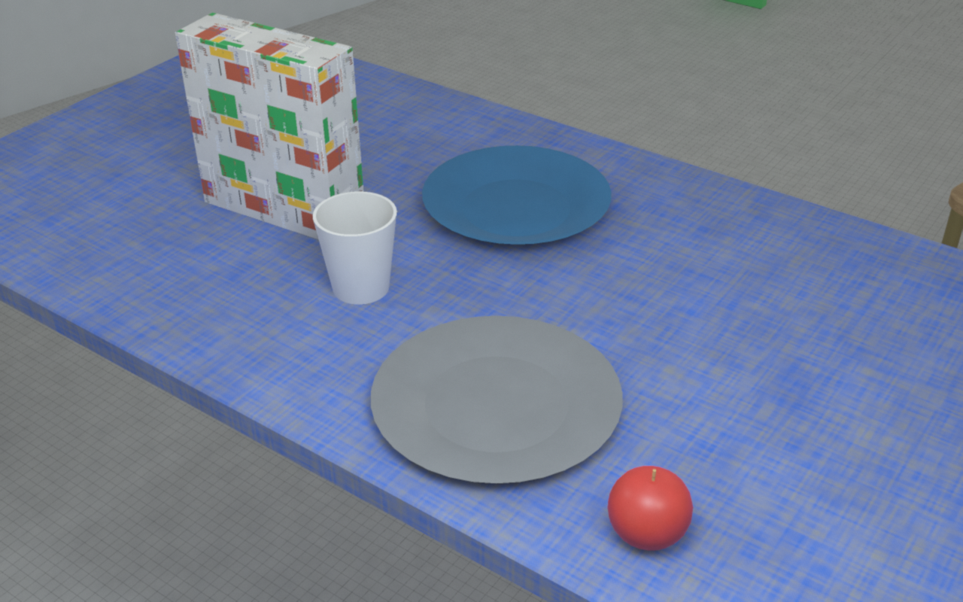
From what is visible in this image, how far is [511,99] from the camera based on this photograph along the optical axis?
129.94 inches

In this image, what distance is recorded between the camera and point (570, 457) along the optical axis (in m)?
0.93

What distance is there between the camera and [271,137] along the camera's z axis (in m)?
1.17

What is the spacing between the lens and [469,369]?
103.9cm

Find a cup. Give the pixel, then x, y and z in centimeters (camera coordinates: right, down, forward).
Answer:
[357, 253], at (-11.7, -4.4, 108.0)

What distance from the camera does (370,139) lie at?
1.40 meters

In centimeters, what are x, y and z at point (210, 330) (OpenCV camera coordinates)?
(-25.9, 2.8, 109.4)

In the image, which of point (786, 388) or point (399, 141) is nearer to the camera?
point (786, 388)

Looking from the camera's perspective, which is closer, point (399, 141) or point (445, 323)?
point (445, 323)

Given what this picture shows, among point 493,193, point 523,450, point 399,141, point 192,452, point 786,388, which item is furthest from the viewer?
point 192,452

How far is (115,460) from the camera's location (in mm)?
2130

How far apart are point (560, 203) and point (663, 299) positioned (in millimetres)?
197

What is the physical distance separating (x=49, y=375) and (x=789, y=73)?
7.445ft

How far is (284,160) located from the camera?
117.9cm

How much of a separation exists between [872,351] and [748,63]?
257.9 centimetres

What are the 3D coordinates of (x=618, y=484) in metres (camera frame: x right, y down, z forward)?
(0.103, 0.138, 0.862)

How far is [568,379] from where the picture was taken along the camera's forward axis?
3.355 ft

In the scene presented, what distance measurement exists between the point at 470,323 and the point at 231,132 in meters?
0.34
